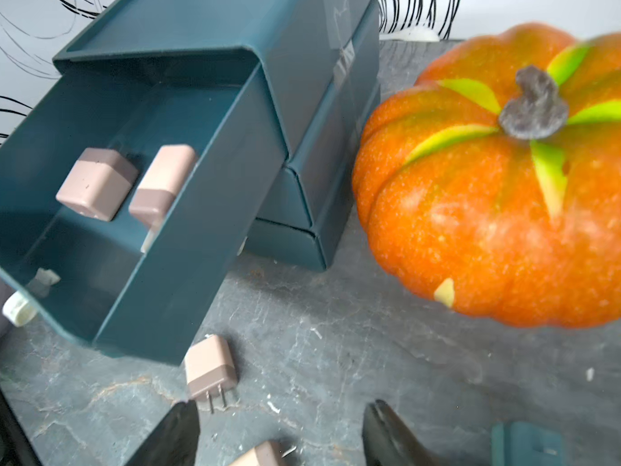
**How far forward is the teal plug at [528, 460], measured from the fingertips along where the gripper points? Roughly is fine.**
About 4cm.

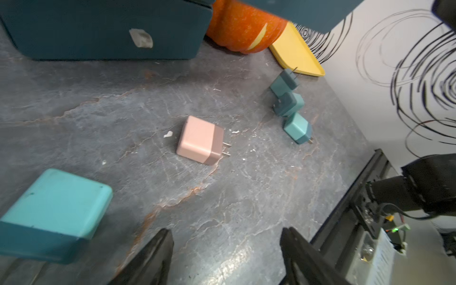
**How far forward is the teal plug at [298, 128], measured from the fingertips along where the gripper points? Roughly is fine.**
About 21cm.

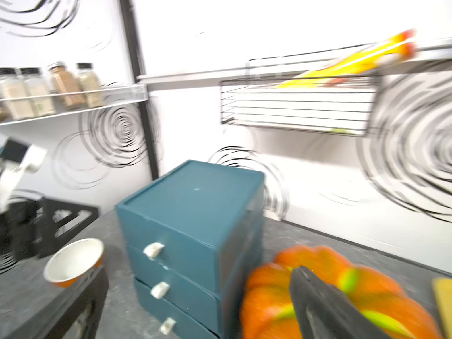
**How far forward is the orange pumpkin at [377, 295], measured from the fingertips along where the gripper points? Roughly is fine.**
About 9cm.

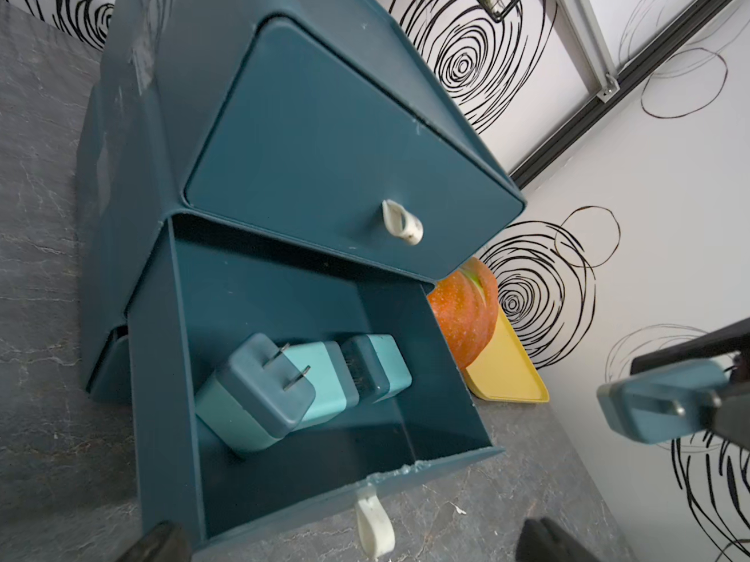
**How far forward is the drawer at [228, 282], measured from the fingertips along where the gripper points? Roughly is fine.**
About 16cm.

